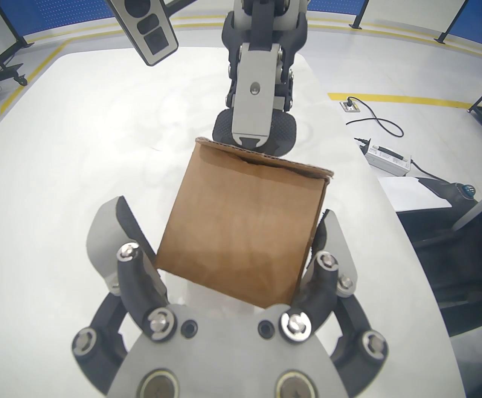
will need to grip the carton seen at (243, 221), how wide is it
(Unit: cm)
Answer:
8.4 cm
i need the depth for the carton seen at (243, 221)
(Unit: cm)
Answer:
10.5 cm
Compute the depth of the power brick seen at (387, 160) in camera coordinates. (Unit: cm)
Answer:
95.9 cm
